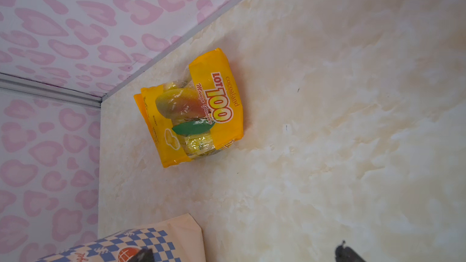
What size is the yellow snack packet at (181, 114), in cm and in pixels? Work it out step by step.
True size ≈ 15.6 cm
Opposite edges: (149, 129), (238, 91)
Size in pixels = √((238 - 149)² + (129 - 91)²) = 97 px
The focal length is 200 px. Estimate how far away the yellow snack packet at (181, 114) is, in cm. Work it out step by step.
Depth = focal length × true size / size in pixels = 200 × 15.6 / 97 = 32.2 cm
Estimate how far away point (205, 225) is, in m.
0.345
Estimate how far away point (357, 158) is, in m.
0.218
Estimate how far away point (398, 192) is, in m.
0.196
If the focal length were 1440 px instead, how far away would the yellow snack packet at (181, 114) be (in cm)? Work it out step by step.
Depth = focal length × true size / size in pixels = 1440 × 15.6 / 97 = 231.6 cm
